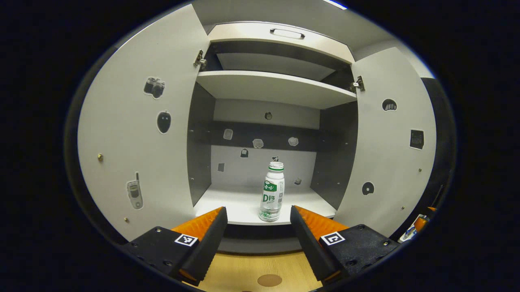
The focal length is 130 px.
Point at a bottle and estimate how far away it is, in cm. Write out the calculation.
Position in the image: (275, 181)
Edge pixels: (263, 190), (283, 193)
Apparent size = √((283 - 263)² + (193 - 190)²) = 20 px
Real size ≈ 5.2 cm
Depth = focal length · real size / apparent size = 130 · 5.2 / 20 = 33.8 cm
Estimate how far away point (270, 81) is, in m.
0.309
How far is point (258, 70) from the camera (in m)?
0.509
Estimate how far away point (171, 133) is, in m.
0.203
